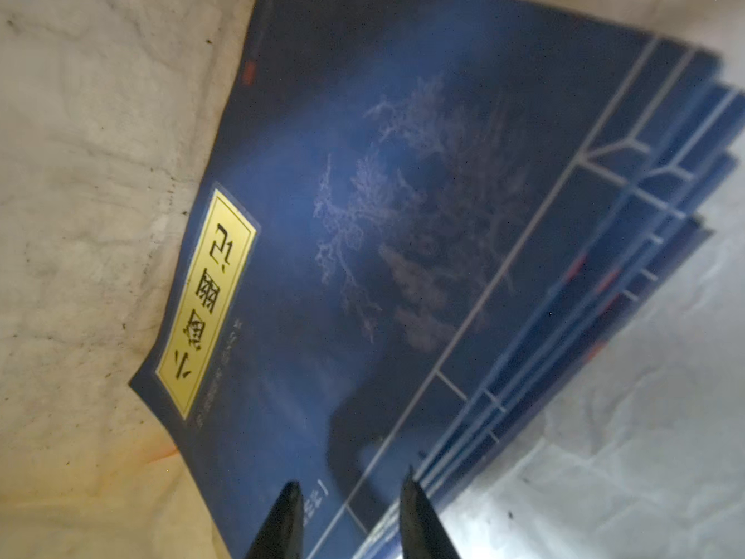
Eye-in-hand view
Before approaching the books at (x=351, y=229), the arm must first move 0.1 centimetres to the left and 5.6 centimetres up.
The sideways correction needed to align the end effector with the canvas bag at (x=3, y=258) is 12.3 centimetres to the left.
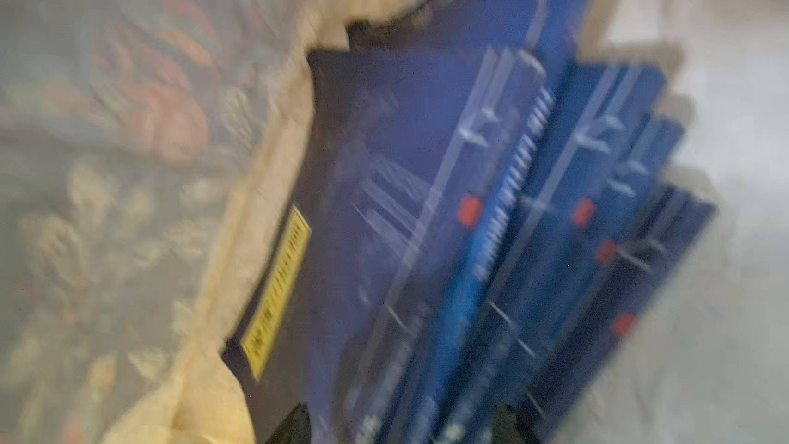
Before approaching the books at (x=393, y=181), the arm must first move 0.5 centimetres to the left and 6.1 centimetres up.
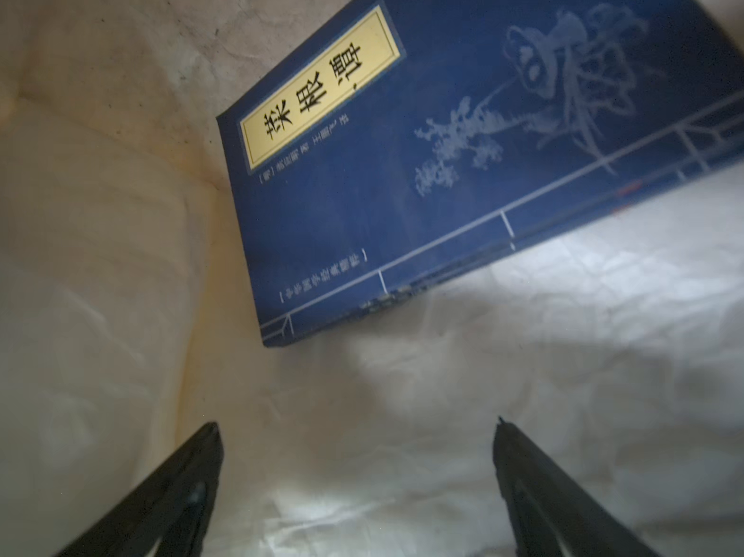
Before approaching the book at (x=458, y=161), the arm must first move 3.5 centimetres to the right and 6.8 centimetres up.
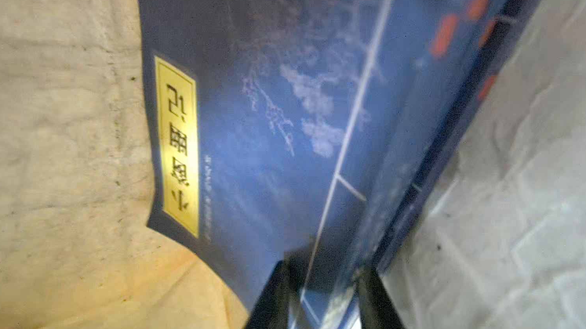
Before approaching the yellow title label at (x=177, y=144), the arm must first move 7.1 centimetres to the left and 2.7 centimetres up.
